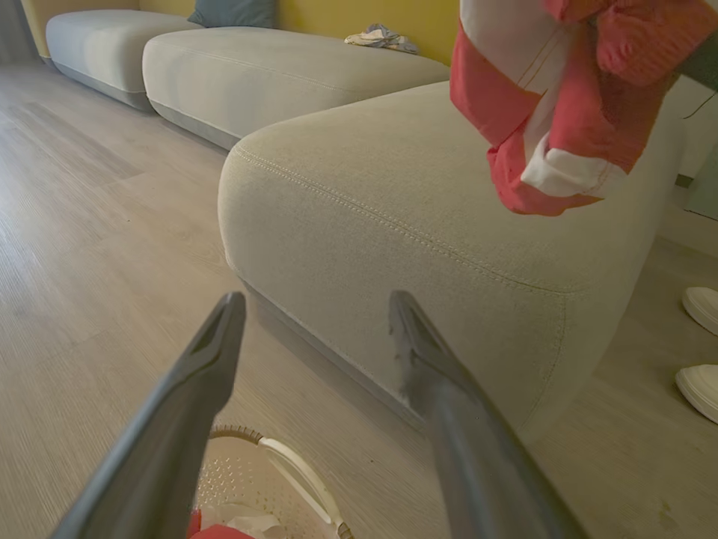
(1) Does the spot at (633, 240) or the spot at (191, 383) sit farther from the camera?
(A) the spot at (633, 240)
(B) the spot at (191, 383)
Solution: (A)
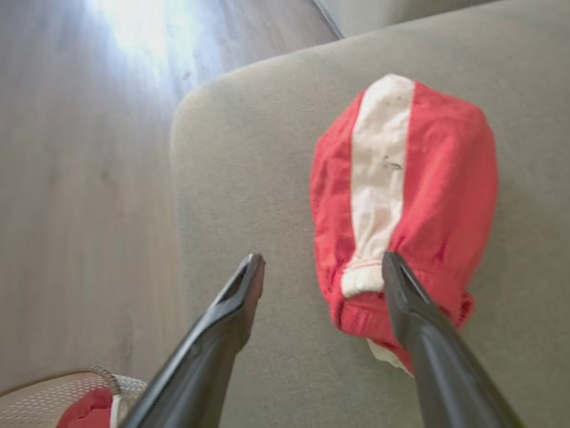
(2) Does the spot at (539, 266) or the spot at (84, 335) sit farther from the camera?
(A) the spot at (539, 266)
(B) the spot at (84, 335)
Solution: (B)
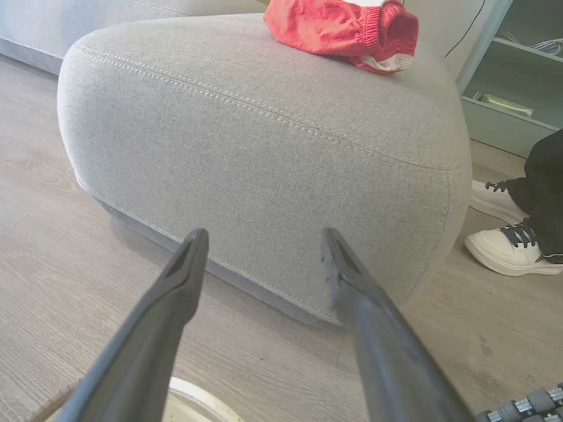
(3) Does the spot at (14, 129) or the spot at (372, 214) sit farther from the camera?
(A) the spot at (14, 129)
(B) the spot at (372, 214)
Solution: (A)
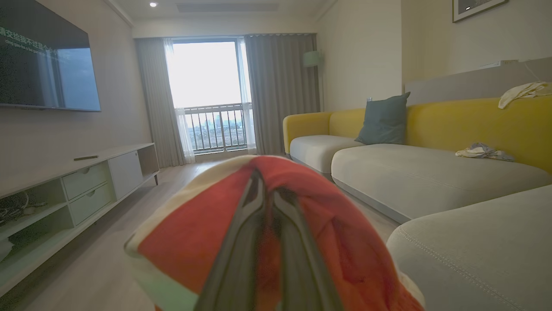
(4) Does the spot at (324, 78) or the spot at (89, 243) sit farther from the camera?
(A) the spot at (324, 78)
(B) the spot at (89, 243)
Solution: (A)
